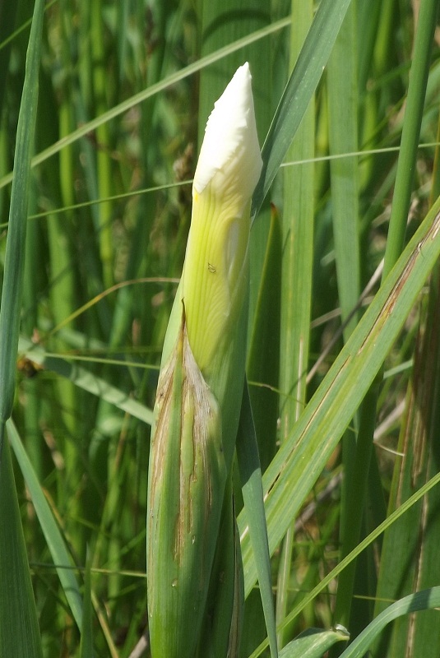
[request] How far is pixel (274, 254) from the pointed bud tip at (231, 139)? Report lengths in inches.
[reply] about 3.4 inches
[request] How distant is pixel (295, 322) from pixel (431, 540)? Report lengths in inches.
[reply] about 3.1 inches
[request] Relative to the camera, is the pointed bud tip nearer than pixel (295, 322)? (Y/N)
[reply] Y
